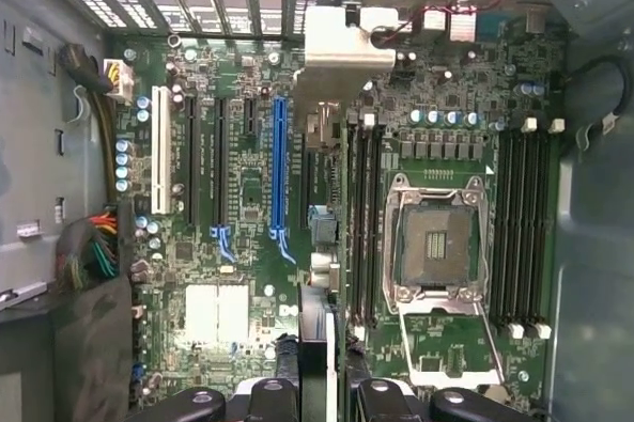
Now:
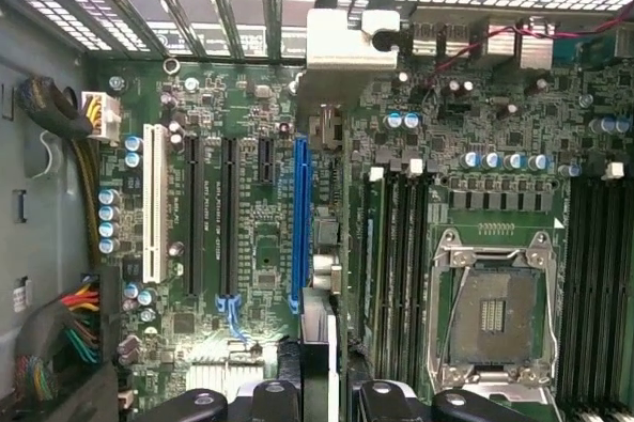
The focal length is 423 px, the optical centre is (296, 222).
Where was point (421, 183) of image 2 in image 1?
[374, 134]
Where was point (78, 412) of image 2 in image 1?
[103, 300]
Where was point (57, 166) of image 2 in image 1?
[85, 115]
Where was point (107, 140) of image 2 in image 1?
[123, 99]
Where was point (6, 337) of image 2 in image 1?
[50, 238]
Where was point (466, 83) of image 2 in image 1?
[410, 54]
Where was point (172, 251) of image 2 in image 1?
[175, 189]
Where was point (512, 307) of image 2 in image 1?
[452, 238]
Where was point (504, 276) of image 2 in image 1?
[444, 212]
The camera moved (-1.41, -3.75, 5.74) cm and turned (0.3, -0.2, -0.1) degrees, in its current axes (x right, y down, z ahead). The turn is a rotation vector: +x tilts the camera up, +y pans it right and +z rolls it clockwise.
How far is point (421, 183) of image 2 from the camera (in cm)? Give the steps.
Match in image 1: (374, 134)
Lens distortion: small
With the camera's turn undone = (374, 134) rotated by (-0.3, 0.2, 0.1) degrees = (376, 136)
Disparity in y = 136 − 183 = -47 px
Pixels from centre = 136 − 222 = -86 px
Depth = (focal length × move down − pixels from centre × move ahead) / disparity = (423 × (-3.75) − (-86) × 5.74) / (-47) = (-1586.25 − (-493.64)) / (-47) = -1092.61 / (-47) = 23.2 cm
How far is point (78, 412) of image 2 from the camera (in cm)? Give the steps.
Match in image 1: (103, 300)
Lens distortion: small
With the camera's turn undone = (103, 300) rotated by (-0.3, 0.2, 0.1) degrees = (104, 302)
Disparity in y = 302 − 412 = -110 px
Pixels from centre = 302 − 222 = 80 px
Depth = (focal length × move down − pixels from centre × move ahead) / disparity = (423 × (-3.75) − 80 × 5.74) / (-110) = (-1586.25 − 459.2) / (-110) = -2045.45 / (-110) = 18.6 cm
